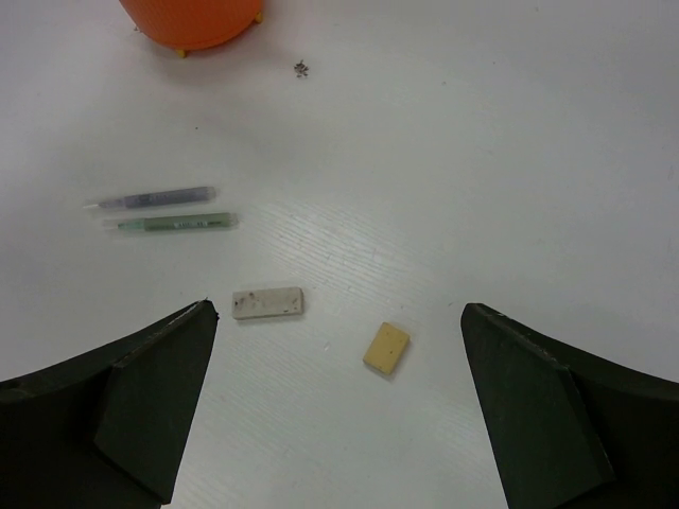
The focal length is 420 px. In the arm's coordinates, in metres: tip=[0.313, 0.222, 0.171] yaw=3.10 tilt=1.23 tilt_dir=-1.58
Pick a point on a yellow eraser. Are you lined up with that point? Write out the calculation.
Yellow eraser: pixel (387, 347)
Going straight down, the gripper lands at: (359, 366)
Offset right in the image ≈ 0.022 m
Offset up in the image ≈ 0.012 m
Image right, in the arm's axes = (cos(yaw), sin(yaw)) = (cos(3.10), sin(3.10)) = (-0.999, 0.042)
Image up, in the arm's axes = (-sin(yaw), cos(yaw)) = (-0.042, -0.999)
Move = offset right × image right + offset up × image up = 0.022 × (-0.999, 0.042) + 0.012 × (-0.042, -0.999) = (-0.022, -0.011) m
Target = tip + move = (0.313, 0.222) + (-0.022, -0.011) = (0.291, 0.211) m
Distance to move = √((-0.022)² + (-0.011)²) = 0.025 m
Lined up (within 0.02 m)? 0.025 ≥ 0.02, so no
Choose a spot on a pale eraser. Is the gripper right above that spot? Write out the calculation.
Pale eraser: pixel (277, 301)
Going straight down, the gripper lands at: (359, 366)
Offset right in the image ≈ -0.060 m
Offset up in the image ≈ 0.048 m
Image right, in the arm's axes = (cos(yaw), sin(yaw)) = (cos(3.10), sin(3.10)) = (-0.999, 0.042)
Image up, in the arm's axes = (-sin(yaw), cos(yaw)) = (-0.042, -0.999)
Move = offset right × image right + offset up × image up = -0.060 × (-0.999, 0.042) + 0.048 × (-0.042, -0.999) = (0.058, -0.050) m
Target = tip + move = (0.313, 0.222) + (0.058, -0.050) = (0.371, 0.172) m
Distance to move = √(0.058² + (-0.050)²) = 0.077 m
Lined up (within 0.02 m)? 0.077 ≥ 0.02, so no
